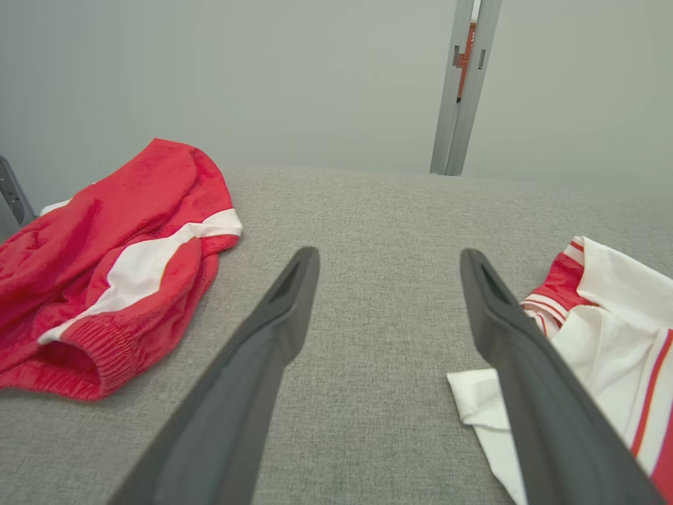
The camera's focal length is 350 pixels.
The surface at x=80, y=232 is how far from the camera in cm?
26.5

what is distance between the surface at x=78, y=46 and the surface at x=137, y=49
[cm]
11.0

Which one's nearer, the surface at x=279, y=472 or the surface at x=615, y=106?
surface at x=279, y=472

